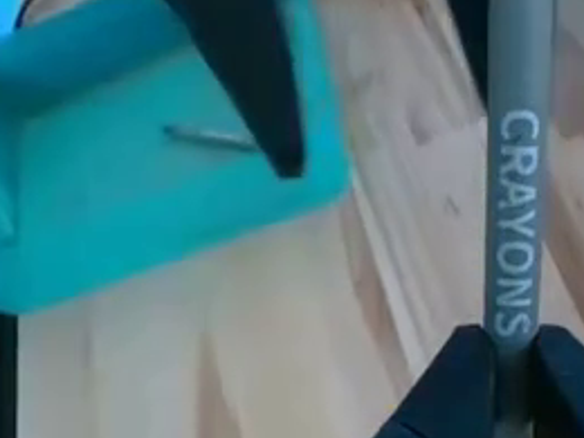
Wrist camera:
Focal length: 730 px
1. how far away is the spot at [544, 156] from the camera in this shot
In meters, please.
0.093 meters
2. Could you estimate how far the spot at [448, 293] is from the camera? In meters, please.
0.369 meters
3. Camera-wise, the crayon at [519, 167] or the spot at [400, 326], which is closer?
the crayon at [519, 167]
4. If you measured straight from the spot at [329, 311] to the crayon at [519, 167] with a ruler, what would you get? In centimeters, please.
30.8 centimeters
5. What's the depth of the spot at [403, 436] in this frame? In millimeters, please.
71 millimeters
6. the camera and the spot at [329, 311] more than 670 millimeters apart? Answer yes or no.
no
